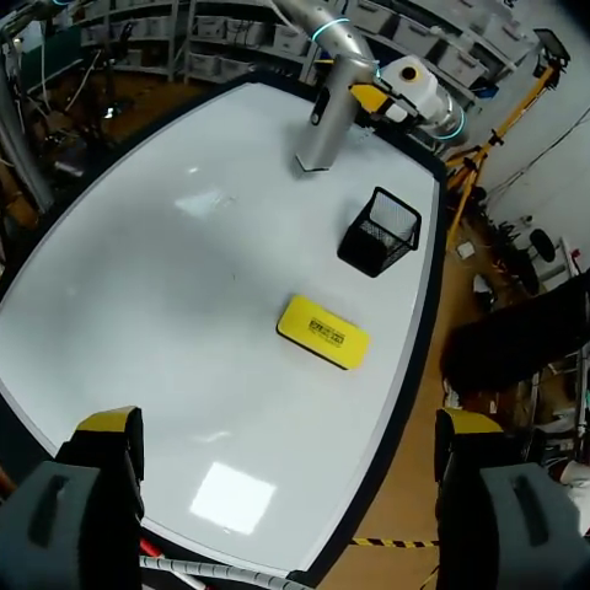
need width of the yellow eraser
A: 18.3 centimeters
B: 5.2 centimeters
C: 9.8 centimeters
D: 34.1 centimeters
B: 5.2 centimeters
